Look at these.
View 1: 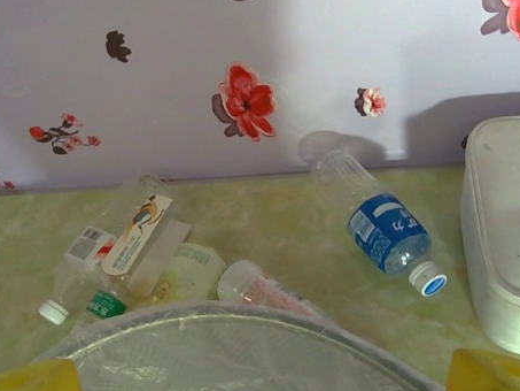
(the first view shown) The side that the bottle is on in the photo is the right.
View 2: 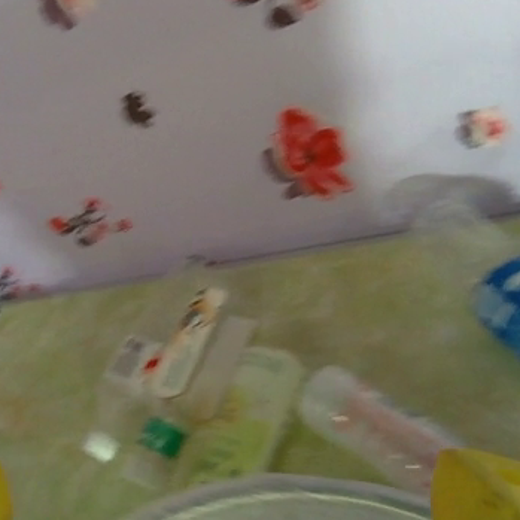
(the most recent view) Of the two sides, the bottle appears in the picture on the right.
